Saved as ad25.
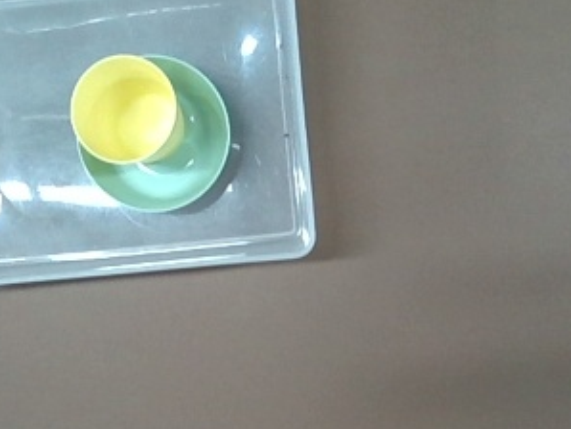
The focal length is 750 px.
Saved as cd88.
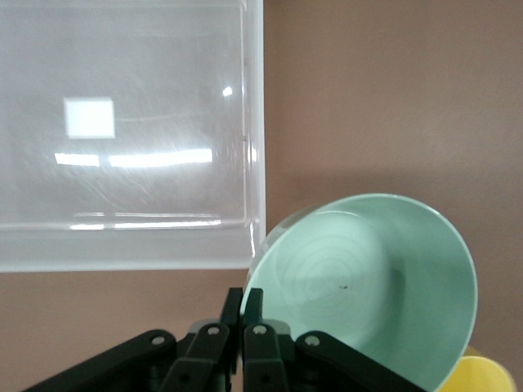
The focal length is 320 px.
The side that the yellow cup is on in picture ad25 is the left.
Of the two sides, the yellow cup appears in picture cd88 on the right.
